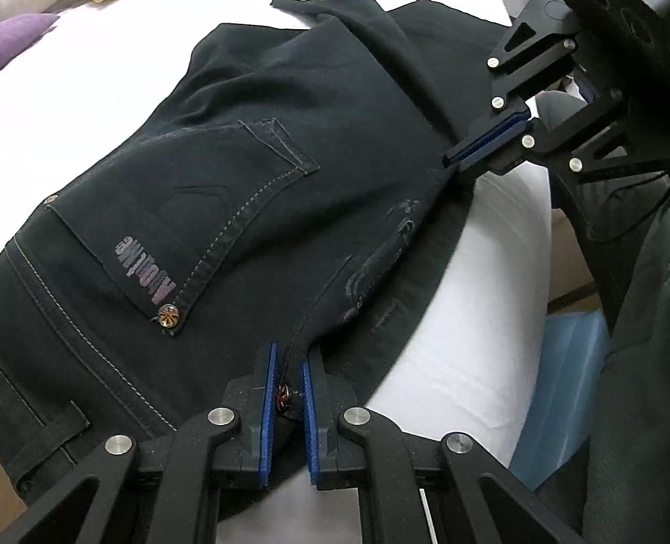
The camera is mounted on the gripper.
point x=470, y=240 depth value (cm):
18.6
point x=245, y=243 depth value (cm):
15.9
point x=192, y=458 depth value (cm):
6.0
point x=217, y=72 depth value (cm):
21.0
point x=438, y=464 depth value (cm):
6.9
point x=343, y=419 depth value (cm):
7.8
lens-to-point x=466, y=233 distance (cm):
18.7
